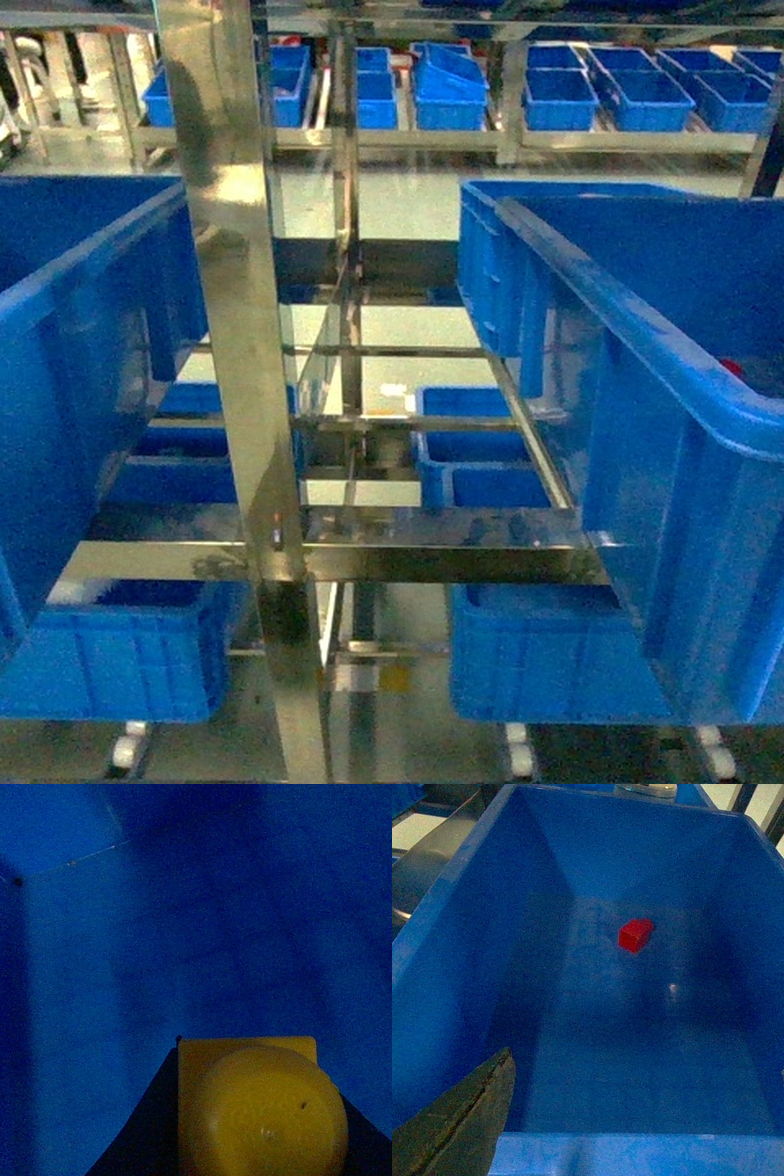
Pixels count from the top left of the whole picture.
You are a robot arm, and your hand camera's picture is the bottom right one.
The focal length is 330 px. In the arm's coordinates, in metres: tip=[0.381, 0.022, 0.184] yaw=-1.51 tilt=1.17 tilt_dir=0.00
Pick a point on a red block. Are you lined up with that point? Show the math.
Red block: pixel (636, 934)
Where the gripper would land, going straight down: (597, 1169)
Gap right in the image ~ 0.041 m
Gap up in the image ~ 0.306 m
Image right, in the arm's axes = (cos(yaw), sin(yaw)) = (cos(-1.51), sin(-1.51)) = (0.061, -0.998)
Image up, in the arm's axes = (-sin(yaw), cos(yaw)) = (0.998, 0.061)
Move = gap right * image right + gap up * image up = 0.041 * (0.061, -0.998) + 0.306 * (0.998, 0.061) = (0.308, -0.022) m
Target = tip + move = (0.381, 0.022) + (0.308, -0.022) = (0.689, 0.000) m
Length of the move = sqrt(0.308**2 + (-0.022)**2) = 0.309 m
Lined up (within 0.02 m)? 0.309 >= 0.02, so no
